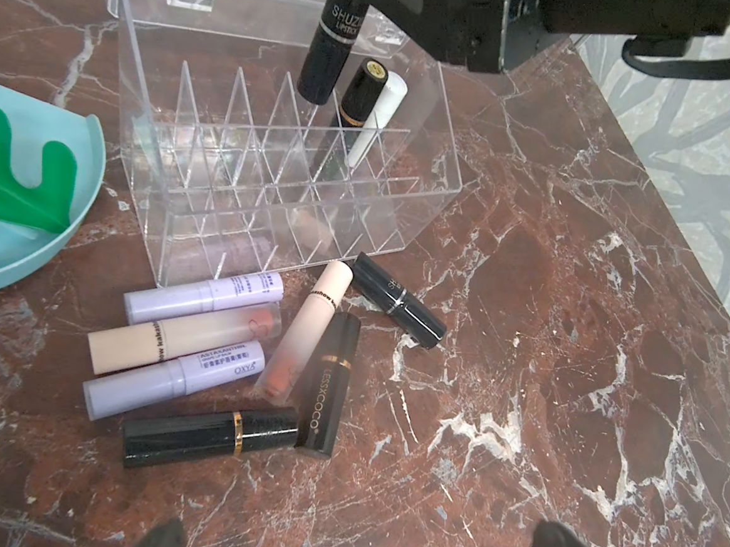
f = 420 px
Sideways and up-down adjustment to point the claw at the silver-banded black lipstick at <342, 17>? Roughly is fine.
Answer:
0.01 m left; 0.11 m up
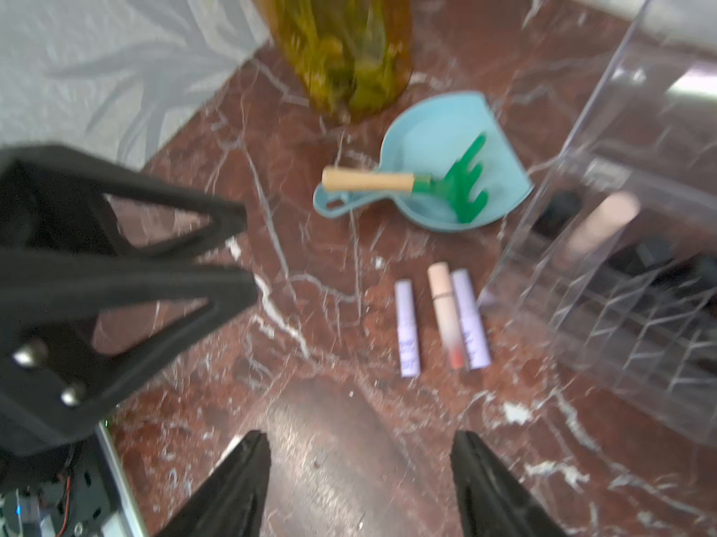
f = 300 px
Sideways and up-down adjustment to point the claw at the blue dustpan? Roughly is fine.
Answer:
0.08 m right; 0.06 m up
